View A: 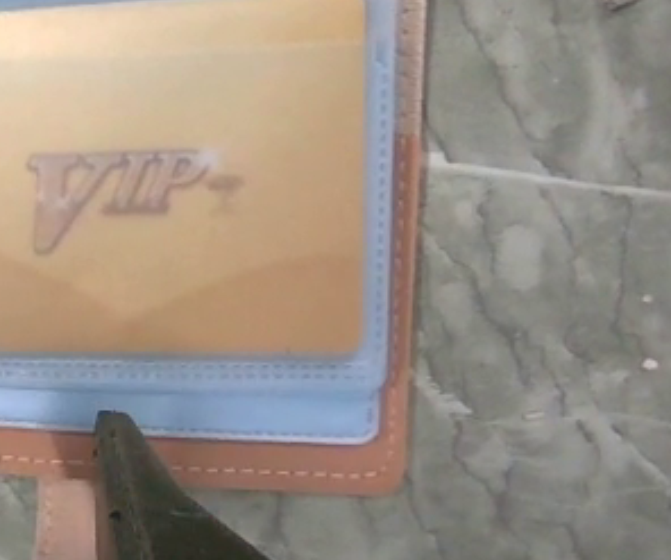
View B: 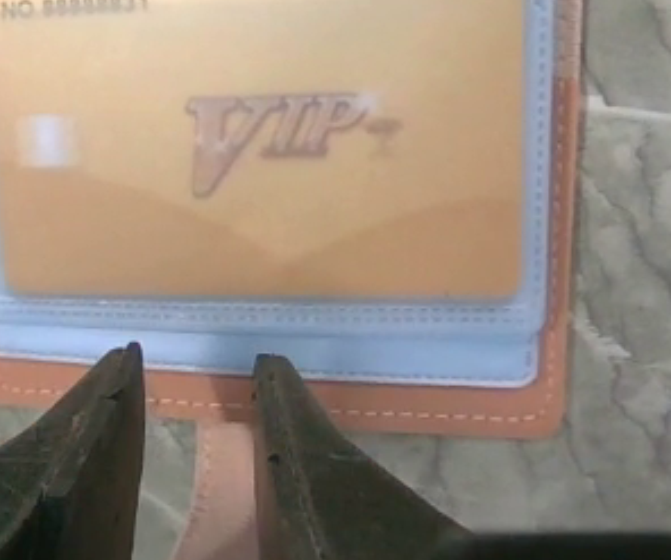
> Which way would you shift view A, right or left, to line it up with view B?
Right.
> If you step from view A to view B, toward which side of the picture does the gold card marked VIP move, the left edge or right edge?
Right edge.
